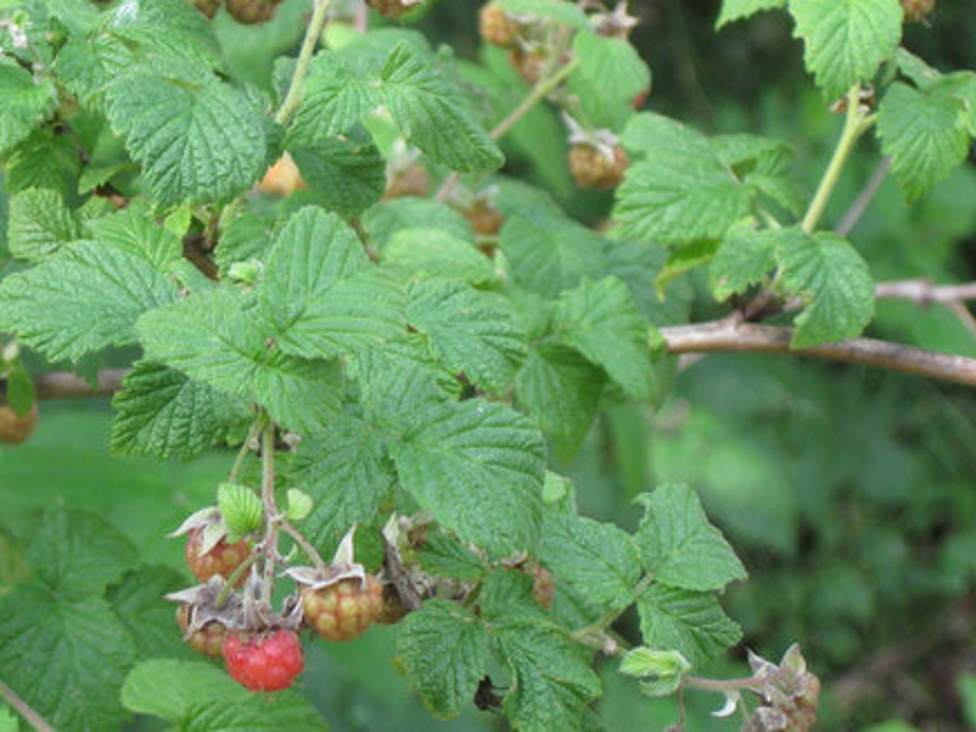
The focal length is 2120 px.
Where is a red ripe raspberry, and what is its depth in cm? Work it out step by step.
Pixel: (265, 659)
Edges: (224, 657), (303, 661)
Apparent span = sqrt((303 - 224)^2 + (661 - 657)^2) = 79 px
Actual span: about 1.4 cm
Distance = focal length * actual span / apparent span = 2120 * 1.4 / 79 = 37.6 cm
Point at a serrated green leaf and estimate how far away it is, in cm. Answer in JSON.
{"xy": [77, 301], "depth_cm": 40.3}
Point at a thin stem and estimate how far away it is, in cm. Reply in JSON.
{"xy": [314, 39], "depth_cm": 46.1}
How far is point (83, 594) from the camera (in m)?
0.509
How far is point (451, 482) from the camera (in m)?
0.397
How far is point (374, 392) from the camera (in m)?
0.419
